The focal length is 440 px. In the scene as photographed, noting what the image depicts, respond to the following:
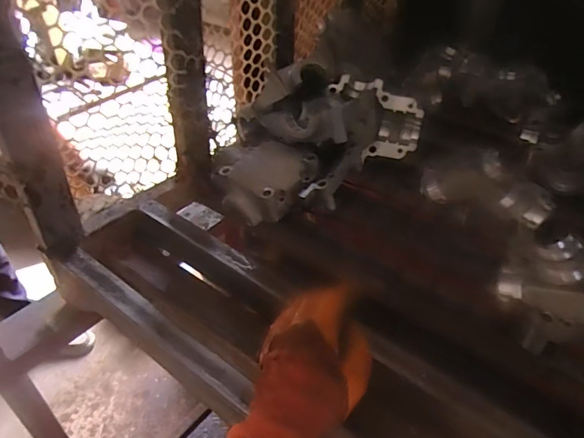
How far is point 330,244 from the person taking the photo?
562 millimetres

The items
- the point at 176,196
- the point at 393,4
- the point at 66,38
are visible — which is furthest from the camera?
the point at 393,4

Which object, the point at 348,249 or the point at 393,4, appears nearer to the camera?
the point at 348,249

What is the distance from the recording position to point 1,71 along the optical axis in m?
0.412

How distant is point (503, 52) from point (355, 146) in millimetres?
468

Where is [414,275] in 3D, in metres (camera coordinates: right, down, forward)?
(0.145, 0.068, 0.530)

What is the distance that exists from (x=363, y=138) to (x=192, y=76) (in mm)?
247

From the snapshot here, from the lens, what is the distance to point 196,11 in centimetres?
54.2

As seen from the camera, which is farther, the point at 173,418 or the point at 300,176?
the point at 173,418

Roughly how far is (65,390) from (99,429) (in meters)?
0.174

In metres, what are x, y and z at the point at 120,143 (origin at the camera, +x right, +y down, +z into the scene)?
(-0.229, -0.101, 0.593)

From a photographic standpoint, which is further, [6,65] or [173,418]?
[173,418]

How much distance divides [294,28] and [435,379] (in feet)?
1.846

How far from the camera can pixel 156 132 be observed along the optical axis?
2.088 feet

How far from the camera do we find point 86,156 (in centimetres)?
54.4

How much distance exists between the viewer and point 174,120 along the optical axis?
614mm

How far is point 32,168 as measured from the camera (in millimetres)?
474

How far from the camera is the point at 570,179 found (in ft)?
2.055

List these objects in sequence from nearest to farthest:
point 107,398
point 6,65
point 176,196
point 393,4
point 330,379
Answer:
point 330,379, point 6,65, point 176,196, point 393,4, point 107,398

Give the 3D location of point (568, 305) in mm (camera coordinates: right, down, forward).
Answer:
(295, 92, 476)

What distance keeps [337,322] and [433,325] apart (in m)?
0.160

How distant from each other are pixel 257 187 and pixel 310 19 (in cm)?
37.1

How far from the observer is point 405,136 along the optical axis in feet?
2.207
